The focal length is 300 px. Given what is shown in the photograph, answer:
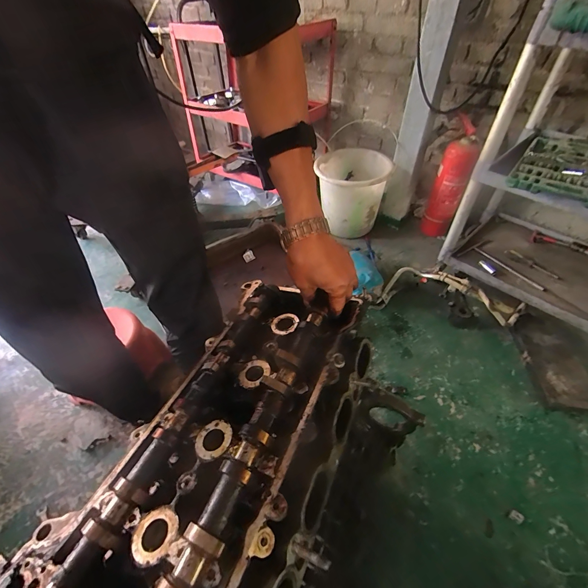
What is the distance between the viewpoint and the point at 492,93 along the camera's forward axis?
109.4 centimetres

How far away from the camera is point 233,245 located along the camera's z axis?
3.953 ft

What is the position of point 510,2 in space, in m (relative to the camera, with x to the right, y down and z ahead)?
(0.689, -0.929, 0.960)

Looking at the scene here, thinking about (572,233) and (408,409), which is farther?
(572,233)

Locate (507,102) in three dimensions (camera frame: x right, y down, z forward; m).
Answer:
(0.558, -0.501, 0.790)

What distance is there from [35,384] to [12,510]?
0.351 meters

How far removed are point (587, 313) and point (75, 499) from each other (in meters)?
1.533

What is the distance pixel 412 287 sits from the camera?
1.205 meters

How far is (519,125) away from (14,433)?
76.38 inches

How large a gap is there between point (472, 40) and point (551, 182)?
2.178ft

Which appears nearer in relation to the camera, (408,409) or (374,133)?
(408,409)

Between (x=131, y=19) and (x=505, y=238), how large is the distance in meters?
1.318

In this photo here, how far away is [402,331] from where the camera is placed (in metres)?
1.060

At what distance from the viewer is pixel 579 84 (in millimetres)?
916

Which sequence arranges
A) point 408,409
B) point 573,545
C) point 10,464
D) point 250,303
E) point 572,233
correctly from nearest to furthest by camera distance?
point 250,303 < point 408,409 < point 573,545 < point 10,464 < point 572,233

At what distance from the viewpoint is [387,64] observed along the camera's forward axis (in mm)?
1217

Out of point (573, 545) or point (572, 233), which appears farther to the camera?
point (572, 233)

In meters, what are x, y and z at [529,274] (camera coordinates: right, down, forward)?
(0.828, -0.070, 1.060)

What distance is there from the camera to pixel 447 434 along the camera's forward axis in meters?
0.822

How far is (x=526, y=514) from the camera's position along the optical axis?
701 mm

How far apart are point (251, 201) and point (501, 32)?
1.176 meters

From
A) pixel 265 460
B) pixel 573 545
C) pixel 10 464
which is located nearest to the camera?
pixel 265 460

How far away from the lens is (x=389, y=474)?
2.575 feet
